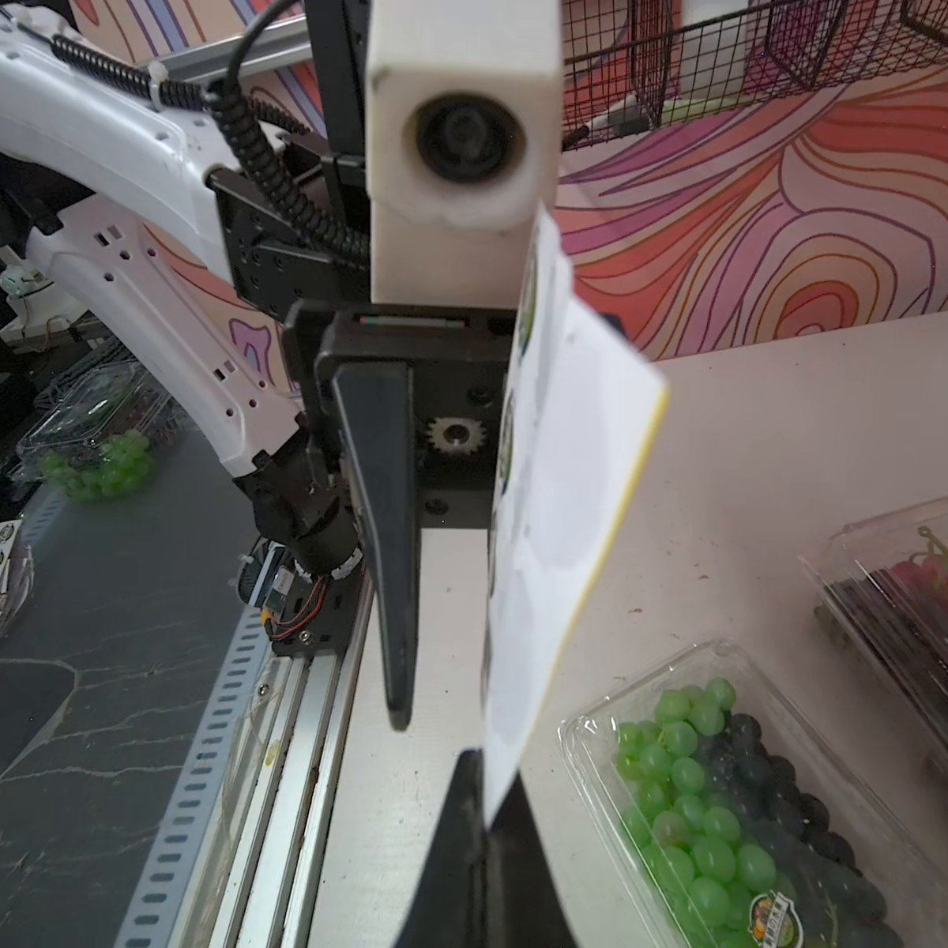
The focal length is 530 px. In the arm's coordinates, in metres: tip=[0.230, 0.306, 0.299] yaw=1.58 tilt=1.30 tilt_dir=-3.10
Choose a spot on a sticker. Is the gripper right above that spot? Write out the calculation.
Sticker: pixel (772, 913)
Spot straight below the gripper: (494, 776)
Offset right in the picture ≈ 0.097 m
Offset up in the picture ≈ 0.018 m (as if seen from straight overhead; perspective puts the point's pixel below the landing spot)
Picture right, in the arm's axes = (cos(yaw), sin(yaw)) = (cos(1.58), sin(1.58)) = (-0.009, 1.000)
Picture up, in the arm's axes = (-sin(yaw), cos(yaw)) = (-1.000, -0.009)
Move = offset right · picture right + offset up · picture up = 0.097 · (-0.009, 1.000) + 0.018 · (-1.000, -0.009) = (-0.019, 0.097) m
Goal = tip + move = (0.230, 0.306) + (-0.019, 0.097) = (0.211, 0.403) m
Distance to move = √((-0.019)² + 0.097²) = 0.099 m
Lined up (within 0.02 m)? 0.099 ≥ 0.02, so no
